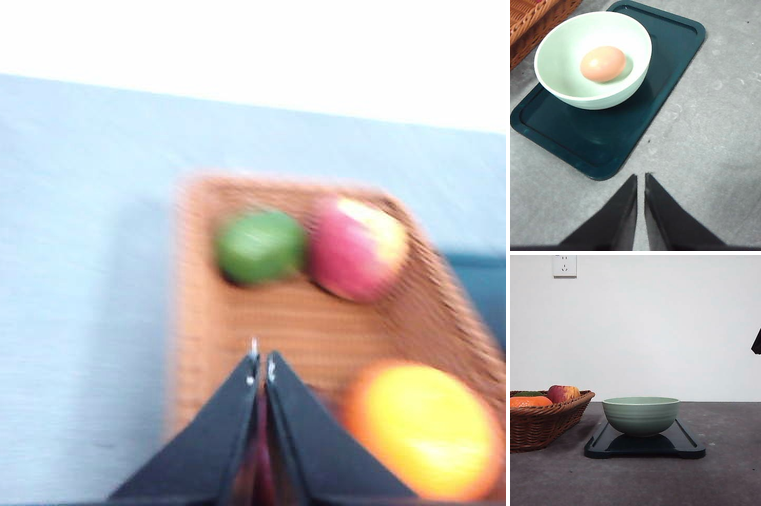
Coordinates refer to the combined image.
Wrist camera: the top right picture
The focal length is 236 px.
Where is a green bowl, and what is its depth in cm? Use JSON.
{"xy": [560, 60], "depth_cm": 29.9}
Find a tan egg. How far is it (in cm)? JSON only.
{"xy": [603, 62], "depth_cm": 28.7}
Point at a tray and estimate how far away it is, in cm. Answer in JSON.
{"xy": [600, 141], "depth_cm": 28.2}
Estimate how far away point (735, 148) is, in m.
0.268
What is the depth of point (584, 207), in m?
0.252
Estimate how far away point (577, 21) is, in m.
0.298
